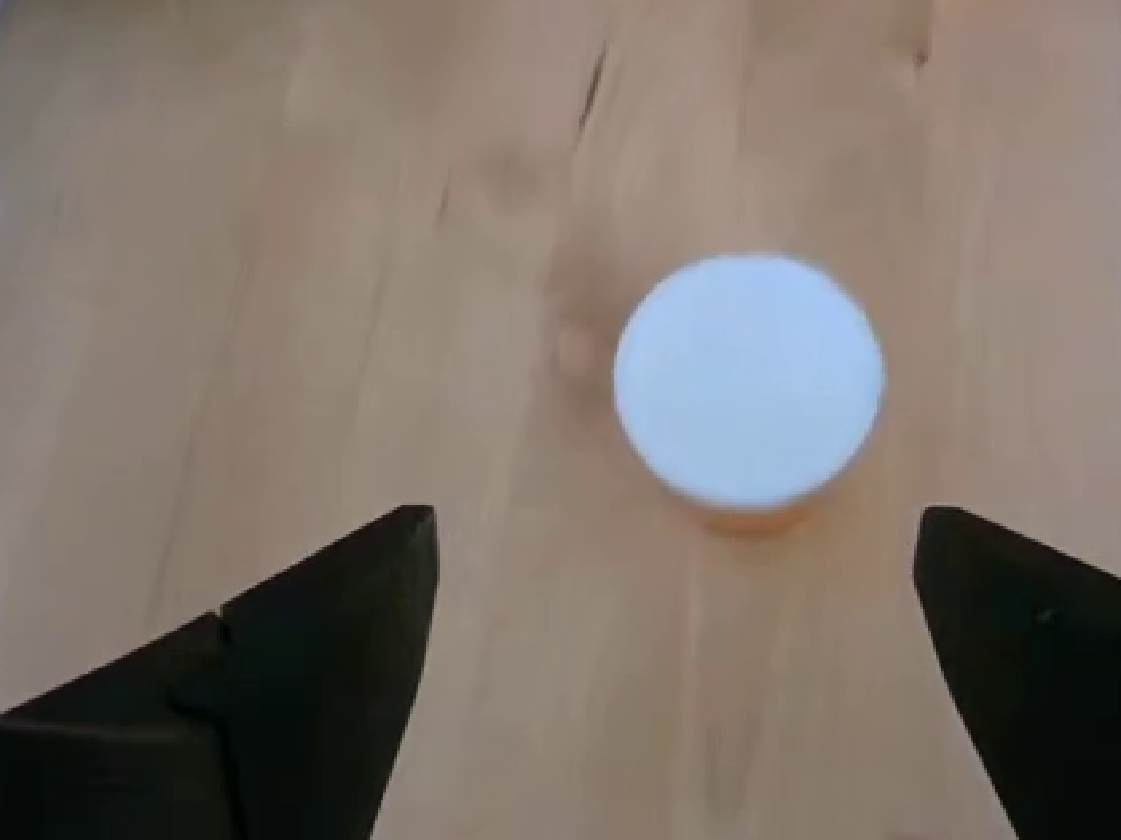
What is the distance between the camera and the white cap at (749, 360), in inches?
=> around 5.5 in
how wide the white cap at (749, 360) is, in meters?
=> around 0.042 m
